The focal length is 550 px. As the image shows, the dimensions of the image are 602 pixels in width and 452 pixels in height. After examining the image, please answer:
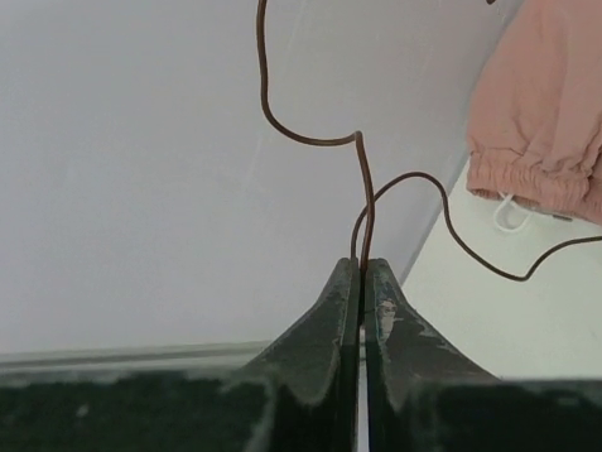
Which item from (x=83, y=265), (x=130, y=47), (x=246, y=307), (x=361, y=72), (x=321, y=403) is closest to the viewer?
(x=321, y=403)

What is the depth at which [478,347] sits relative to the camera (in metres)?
0.576

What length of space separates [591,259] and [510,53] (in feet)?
0.686

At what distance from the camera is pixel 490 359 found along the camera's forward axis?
1.837 feet

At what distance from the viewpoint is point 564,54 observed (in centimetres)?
43.2

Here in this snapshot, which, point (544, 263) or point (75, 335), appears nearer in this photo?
point (544, 263)

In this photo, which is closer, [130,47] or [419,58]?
[130,47]

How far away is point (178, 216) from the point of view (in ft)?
1.843

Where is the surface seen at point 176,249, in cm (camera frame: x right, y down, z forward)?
(-12.6, 2.3, 58.4)

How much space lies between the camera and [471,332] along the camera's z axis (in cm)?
58.8

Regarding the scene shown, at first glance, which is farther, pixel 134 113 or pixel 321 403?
pixel 134 113

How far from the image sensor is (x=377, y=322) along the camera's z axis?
0.095 meters

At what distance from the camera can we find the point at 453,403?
0.104ft

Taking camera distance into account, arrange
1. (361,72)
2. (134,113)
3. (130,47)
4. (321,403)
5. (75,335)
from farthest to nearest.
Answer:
1. (75,335)
2. (361,72)
3. (134,113)
4. (130,47)
5. (321,403)

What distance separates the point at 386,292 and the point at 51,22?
412mm

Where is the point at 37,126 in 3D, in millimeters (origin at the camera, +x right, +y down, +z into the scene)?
(-214, -82, 472)

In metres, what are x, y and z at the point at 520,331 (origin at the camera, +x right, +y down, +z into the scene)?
(0.219, 0.106, 0.525)

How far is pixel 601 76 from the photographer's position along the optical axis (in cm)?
38.0

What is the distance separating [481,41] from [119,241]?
0.422 metres

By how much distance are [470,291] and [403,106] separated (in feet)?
0.709

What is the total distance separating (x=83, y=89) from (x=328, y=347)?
441mm

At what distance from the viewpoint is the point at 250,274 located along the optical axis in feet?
2.084

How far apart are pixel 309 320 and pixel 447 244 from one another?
0.559 m
